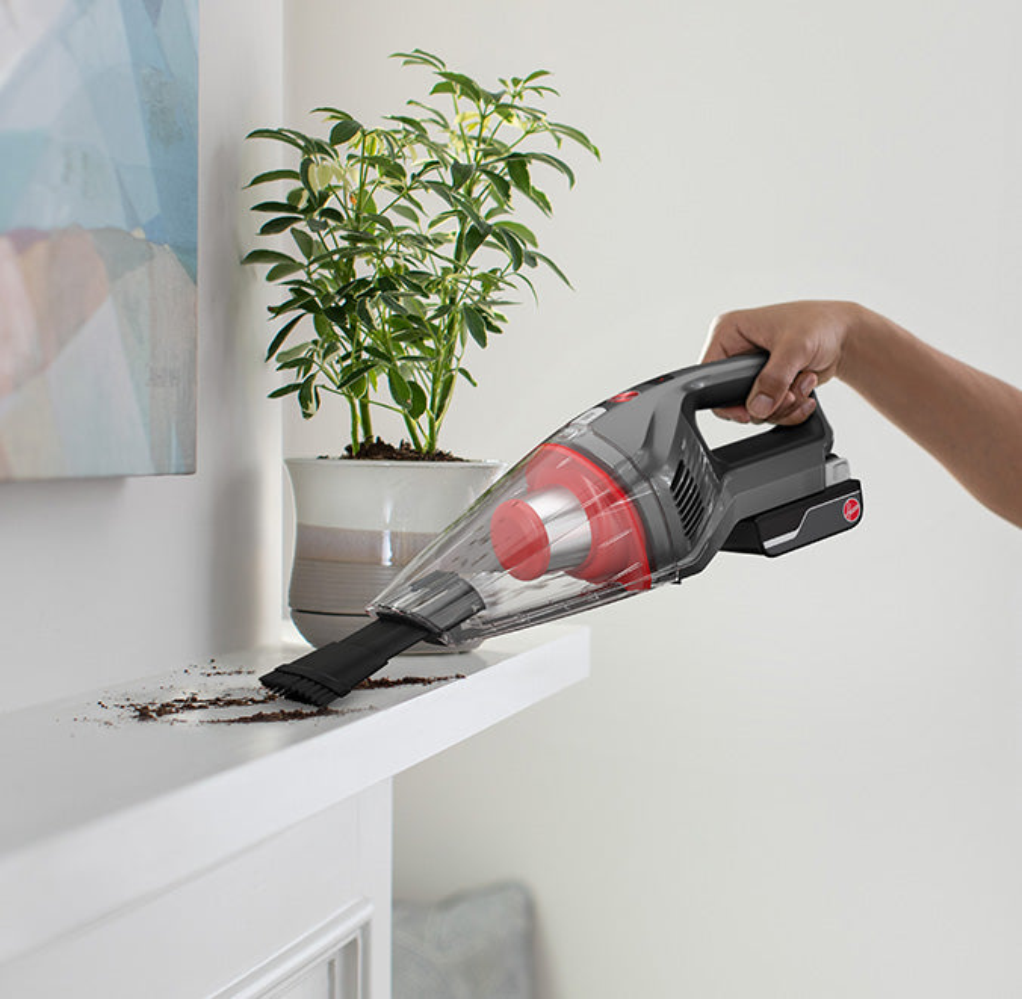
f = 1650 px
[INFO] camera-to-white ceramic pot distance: 4 feet.
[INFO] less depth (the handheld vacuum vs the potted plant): The handheld vacuum.
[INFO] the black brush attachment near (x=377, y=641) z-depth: 4 feet.
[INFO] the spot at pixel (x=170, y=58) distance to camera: 4 feet.
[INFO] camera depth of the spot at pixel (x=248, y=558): 5 feet.
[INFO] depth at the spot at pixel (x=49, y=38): 4 feet.
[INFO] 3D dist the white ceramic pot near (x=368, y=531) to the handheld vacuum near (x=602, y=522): 1 foot.
